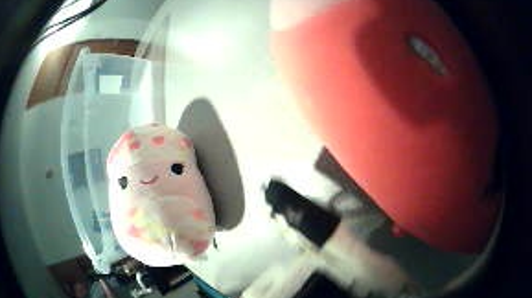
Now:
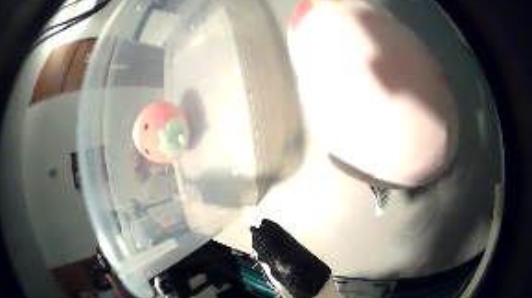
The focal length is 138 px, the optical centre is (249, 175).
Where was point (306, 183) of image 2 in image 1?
hidden
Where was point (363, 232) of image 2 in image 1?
[214, 267]
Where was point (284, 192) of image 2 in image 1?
hidden
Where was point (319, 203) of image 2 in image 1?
hidden
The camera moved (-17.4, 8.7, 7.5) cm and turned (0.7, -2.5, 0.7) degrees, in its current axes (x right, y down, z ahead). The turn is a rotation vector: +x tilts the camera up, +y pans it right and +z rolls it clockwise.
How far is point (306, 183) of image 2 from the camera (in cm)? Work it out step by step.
In image 1: hidden, so can't triangulate
Estimated depth ≈ 15.6 cm
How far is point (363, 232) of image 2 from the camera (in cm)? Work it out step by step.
In image 1: (214, 267)
Lens distortion: too large to triangulate
Estimated depth ≈ 12.0 cm
